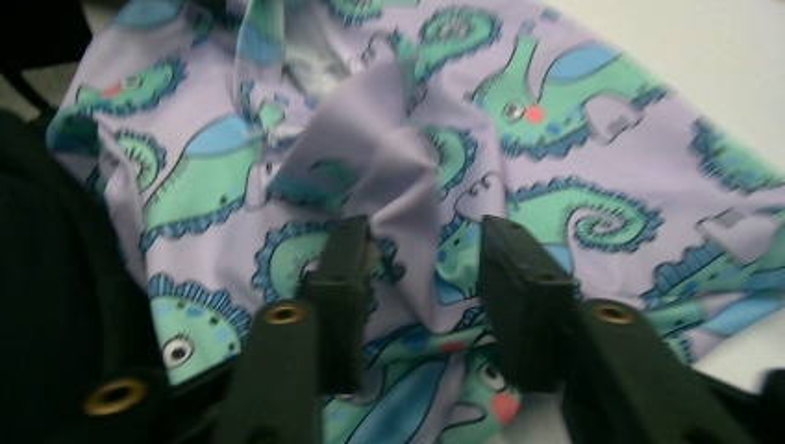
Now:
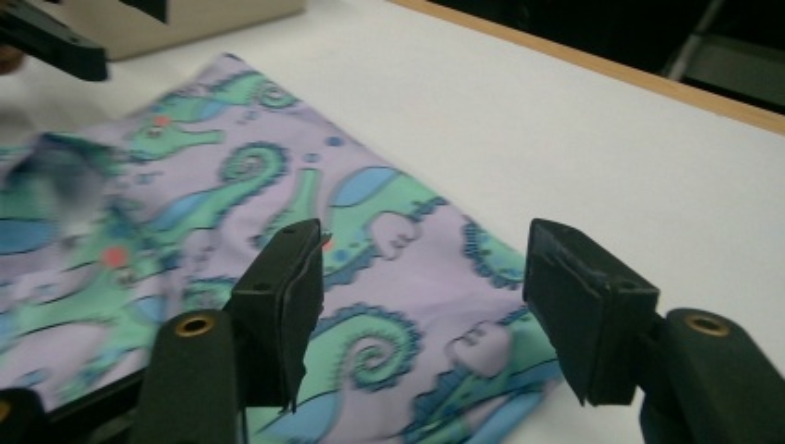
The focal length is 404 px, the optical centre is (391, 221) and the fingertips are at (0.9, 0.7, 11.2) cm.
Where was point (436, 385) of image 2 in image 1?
[683, 258]
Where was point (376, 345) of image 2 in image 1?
[597, 215]
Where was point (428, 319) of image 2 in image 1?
[656, 201]
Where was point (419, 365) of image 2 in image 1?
[661, 237]
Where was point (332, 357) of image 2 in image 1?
[553, 219]
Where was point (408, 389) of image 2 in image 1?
[649, 257]
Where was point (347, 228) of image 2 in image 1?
[561, 104]
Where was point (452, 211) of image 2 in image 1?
[677, 106]
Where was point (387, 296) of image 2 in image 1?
[606, 175]
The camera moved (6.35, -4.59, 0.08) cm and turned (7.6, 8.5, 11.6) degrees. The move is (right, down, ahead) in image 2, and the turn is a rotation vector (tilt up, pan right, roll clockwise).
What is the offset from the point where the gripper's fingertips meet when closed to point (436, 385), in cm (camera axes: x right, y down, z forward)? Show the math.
Same point in image 1: (683, 258)
Lens distortion: small
Corrected for the turn = (683, 258) rotated by (-7.6, -8.5, -11.6) degrees = (609, 257)
Shift in x = 609 − 436 = 173 px
Pixels from centre = 609 − 391 = 218 px
Depth = (focal length × move right − pixels from centre × move ahead) / shift = (404 × 6.35 − 218 × 0.08) / 173 = (2565.4 − 17.44) / 173 = 2547.96 / 173 = 14.7 cm
Right of the camera = (x − centre x) × depth / focal length = (436 − 391) × 14.7 / 404 = 1.6 cm
Down from the camera = (y − centre y) × depth / focal length = (385 − 221) × 14.7 / 404 = 6.0 cm
Offset = (right, down, depth) − fingertips = (1.6, 6.0, 14.7) − (0.9, 0.7, 11.2) = (0.7, 5.3, 3.5) cm
If I closed now, would that point be between the fingertips? no
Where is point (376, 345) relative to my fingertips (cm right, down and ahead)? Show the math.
Same point in image 1: (597, 215)
Lens distortion: small
Corrected for the turn = (597, 215) rotated by (-7.6, -8.5, -11.6) degrees = (527, 234)
Shift in x = 527 − 376 = 151 px
Pixels from centre = 527 − 391 = 136 px
Depth = (focal length × move right − pixels from centre × move ahead) / shift = (404 × 6.35 − 136 × 0.08) / 151 = (2565.4 − 10.88) / 151 = 2554.52 / 151 = 16.9 cm
Right of the camera = (x − centre x) × depth / focal length = (376 − 391) × 16.9 / 404 = -0.6 cm
Down from the camera = (y − centre y) × depth / focal length = (345 − 221) × 16.9 / 404 = 5.2 cm
Offset = (right, down, depth) − fingertips = (-0.6, 5.2, 16.9) − (0.9, 0.7, 11.2) = (-1.5, 4.5, 5.7) cm
If I closed now, would that point be between the fingertips? no
